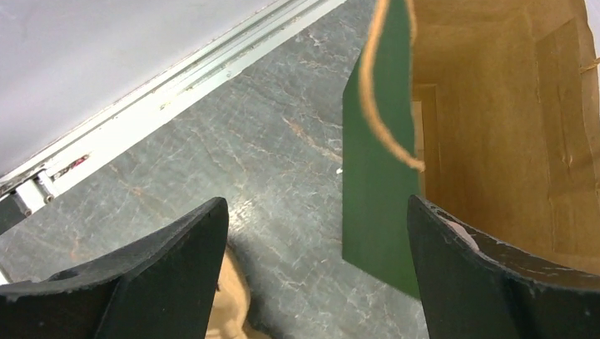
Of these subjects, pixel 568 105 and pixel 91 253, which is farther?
pixel 91 253

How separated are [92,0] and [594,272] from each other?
455mm

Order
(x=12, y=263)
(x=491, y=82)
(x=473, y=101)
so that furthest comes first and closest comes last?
(x=12, y=263) > (x=473, y=101) > (x=491, y=82)

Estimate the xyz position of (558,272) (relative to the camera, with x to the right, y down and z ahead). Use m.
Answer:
(0.054, 0.022, 0.072)

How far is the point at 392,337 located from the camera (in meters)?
0.432

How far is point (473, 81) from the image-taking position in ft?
1.096

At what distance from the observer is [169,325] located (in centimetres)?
9.4

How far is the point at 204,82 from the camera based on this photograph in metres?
0.482

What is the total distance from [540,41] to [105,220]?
0.477 meters

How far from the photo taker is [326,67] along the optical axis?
480 millimetres

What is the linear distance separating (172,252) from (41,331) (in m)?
0.042

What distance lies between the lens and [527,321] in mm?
61

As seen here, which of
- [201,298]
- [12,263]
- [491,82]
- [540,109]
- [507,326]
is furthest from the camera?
[12,263]

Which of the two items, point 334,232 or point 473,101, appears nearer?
point 473,101

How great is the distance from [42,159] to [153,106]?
0.505 feet

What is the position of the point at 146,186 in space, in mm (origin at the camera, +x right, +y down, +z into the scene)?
(-188, 21, 451)

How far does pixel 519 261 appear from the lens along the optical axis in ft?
0.262

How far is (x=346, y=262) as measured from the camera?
443 millimetres

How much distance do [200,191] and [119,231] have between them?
0.105m

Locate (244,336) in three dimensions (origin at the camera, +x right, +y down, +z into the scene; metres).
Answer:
(-0.054, 0.163, 0.357)

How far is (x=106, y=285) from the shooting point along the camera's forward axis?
0.069 meters

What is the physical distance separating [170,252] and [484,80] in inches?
12.47
